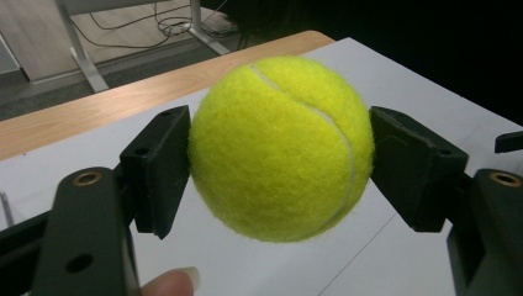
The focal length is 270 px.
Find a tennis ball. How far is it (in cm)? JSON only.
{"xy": [281, 139], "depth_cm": 8.1}
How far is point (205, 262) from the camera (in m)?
0.228
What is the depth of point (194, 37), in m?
1.920
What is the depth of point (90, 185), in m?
0.070
